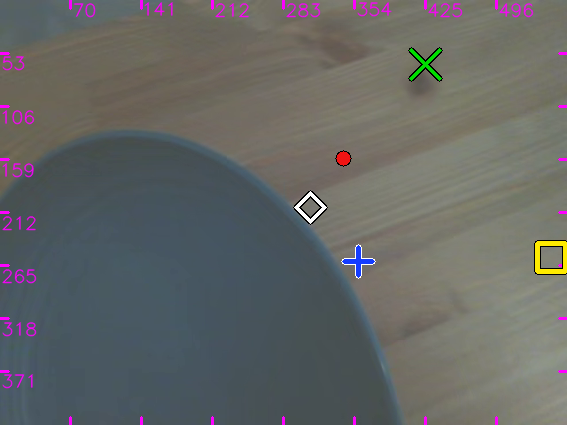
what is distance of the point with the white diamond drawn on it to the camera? about 35.2 cm
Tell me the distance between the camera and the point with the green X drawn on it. about 38.9 cm
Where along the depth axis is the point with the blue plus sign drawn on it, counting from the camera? about 34.3 cm
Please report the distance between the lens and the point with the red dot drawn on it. about 36.4 cm
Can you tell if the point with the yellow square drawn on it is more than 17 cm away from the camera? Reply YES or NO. YES
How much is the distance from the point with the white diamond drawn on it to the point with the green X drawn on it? about 13.7 cm
